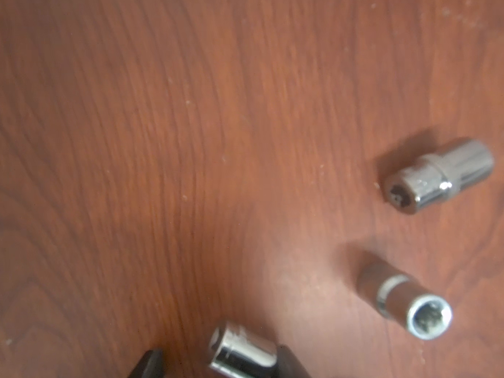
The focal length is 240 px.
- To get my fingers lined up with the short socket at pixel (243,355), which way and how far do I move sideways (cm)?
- Maybe 0.9 cm right.
